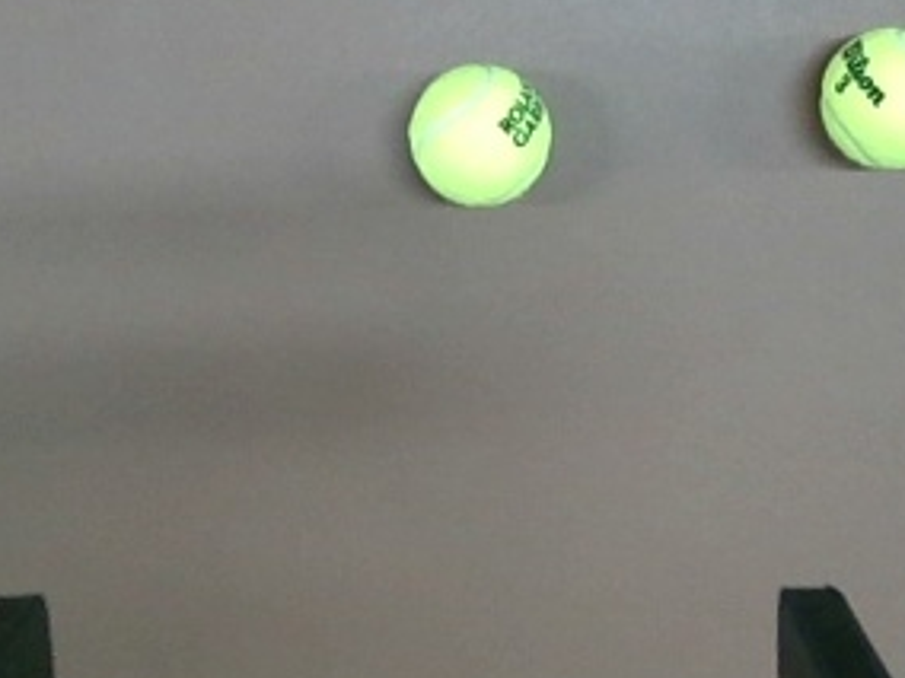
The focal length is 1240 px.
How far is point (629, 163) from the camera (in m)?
0.627
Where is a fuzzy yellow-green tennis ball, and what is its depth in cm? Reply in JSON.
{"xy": [479, 128], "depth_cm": 55.9}
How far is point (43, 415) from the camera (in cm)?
63.2
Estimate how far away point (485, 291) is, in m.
0.632
